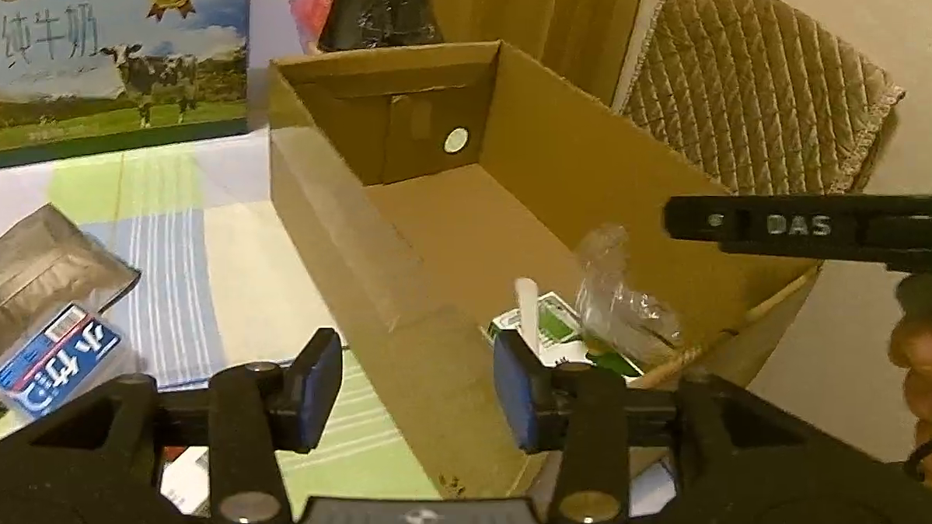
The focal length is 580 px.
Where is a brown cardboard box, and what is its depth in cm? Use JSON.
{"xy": [424, 276], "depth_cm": 24.1}
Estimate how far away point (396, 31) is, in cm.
51.8
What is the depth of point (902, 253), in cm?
12.5
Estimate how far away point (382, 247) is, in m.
0.275
